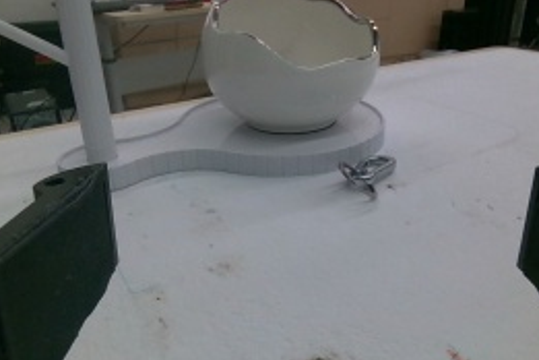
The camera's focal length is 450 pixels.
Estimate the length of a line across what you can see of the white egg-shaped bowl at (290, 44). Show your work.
Actual size ≈ 12.7 cm
Edge pixels: (202, 33), (368, 88)
Apparent size = √((368 - 202)² + (88 - 33)²) = 175 px
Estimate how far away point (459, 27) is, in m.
3.109
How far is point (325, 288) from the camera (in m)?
0.199
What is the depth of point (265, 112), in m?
0.315
